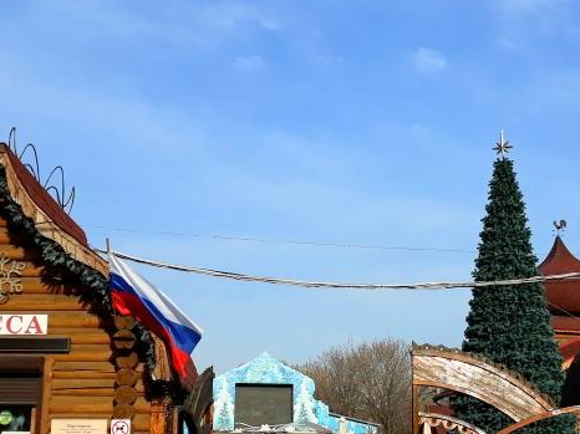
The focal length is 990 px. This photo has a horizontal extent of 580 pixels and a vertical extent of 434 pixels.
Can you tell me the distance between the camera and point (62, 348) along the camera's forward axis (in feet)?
40.1

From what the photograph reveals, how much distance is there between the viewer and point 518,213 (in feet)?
83.4

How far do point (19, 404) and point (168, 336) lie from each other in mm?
2235

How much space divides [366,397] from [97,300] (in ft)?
205

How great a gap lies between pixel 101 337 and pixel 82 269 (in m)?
0.95

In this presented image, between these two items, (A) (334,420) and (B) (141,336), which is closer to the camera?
(B) (141,336)

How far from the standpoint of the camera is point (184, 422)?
1352 centimetres

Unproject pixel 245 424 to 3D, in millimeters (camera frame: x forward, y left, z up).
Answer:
(20275, 899, -4277)

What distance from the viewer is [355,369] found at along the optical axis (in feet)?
249

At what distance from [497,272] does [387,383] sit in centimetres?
4993

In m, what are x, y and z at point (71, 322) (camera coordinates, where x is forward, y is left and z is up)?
(12.32, 2.67, -1.31)

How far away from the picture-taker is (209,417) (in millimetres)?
15095

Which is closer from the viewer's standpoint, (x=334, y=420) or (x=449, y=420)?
(x=449, y=420)

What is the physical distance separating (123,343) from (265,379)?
4145cm

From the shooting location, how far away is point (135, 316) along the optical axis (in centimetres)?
1161

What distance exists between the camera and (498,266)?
24.8 metres

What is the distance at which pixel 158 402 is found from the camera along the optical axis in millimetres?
11941

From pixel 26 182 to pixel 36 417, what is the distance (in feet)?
9.58

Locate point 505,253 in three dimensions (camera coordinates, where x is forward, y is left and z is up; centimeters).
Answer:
(2490, -552, -93)

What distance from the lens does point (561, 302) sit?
34.8m
